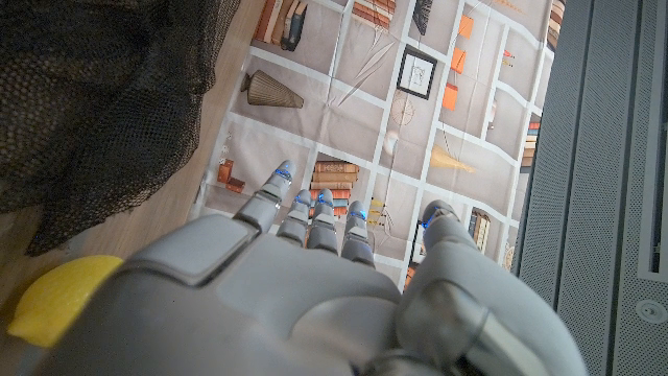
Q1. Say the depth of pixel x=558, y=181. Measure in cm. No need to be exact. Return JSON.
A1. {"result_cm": 127}

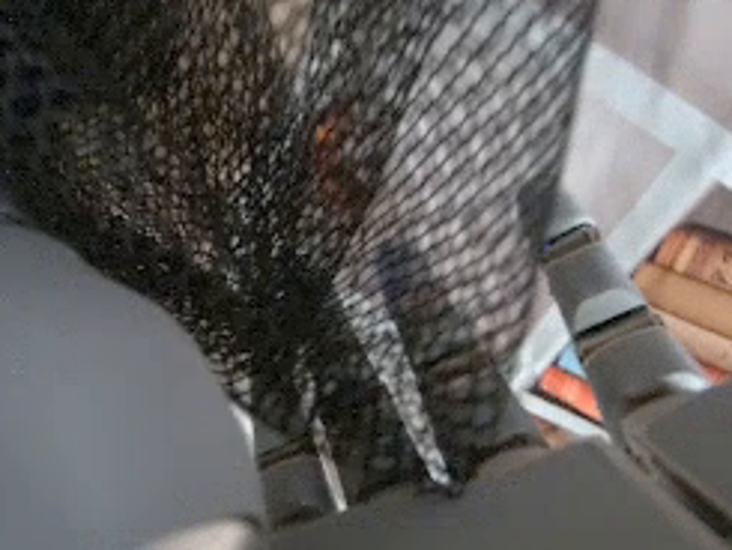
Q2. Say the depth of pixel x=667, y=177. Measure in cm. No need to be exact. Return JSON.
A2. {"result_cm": 34}

